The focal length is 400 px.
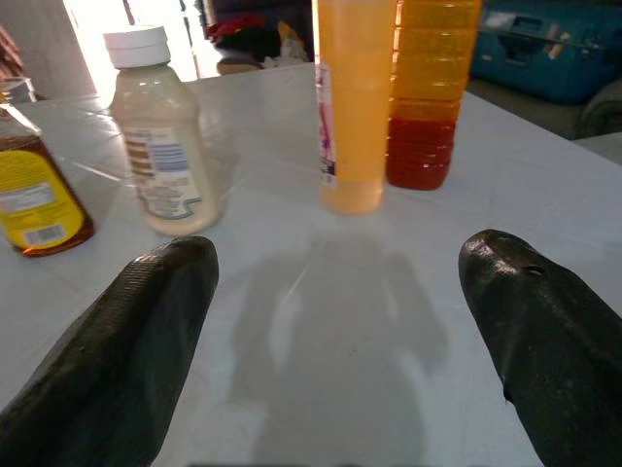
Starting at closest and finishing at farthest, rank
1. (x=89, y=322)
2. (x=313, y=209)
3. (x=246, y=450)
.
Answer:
1. (x=89, y=322)
2. (x=246, y=450)
3. (x=313, y=209)

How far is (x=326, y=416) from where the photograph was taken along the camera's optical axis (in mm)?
187

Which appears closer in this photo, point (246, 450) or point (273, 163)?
point (246, 450)

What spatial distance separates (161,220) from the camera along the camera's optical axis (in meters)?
0.30

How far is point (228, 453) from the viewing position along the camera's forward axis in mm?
175

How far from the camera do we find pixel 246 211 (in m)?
0.34

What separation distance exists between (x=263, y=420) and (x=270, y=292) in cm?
8.8

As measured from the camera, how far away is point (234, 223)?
33.0 cm

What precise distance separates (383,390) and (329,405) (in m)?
0.03

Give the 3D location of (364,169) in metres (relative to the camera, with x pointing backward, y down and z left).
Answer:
(-0.310, -0.049, -0.042)

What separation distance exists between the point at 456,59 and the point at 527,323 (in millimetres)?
273

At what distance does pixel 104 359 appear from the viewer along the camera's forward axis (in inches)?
2.30

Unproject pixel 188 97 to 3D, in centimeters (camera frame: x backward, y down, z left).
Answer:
(-26.9, -9.2, 8.4)

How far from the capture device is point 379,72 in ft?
0.88

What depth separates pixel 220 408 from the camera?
19.4 centimetres

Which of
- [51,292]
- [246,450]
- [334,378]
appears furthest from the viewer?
[51,292]

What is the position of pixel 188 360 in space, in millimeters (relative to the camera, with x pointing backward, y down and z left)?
(-85, 28, 27)

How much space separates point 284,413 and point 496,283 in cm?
14.0

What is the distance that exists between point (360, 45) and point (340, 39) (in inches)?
0.51

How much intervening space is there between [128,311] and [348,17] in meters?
0.23

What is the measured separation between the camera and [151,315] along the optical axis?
0.220ft

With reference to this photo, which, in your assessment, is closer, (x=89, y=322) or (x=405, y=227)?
(x=89, y=322)

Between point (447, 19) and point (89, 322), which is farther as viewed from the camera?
point (447, 19)
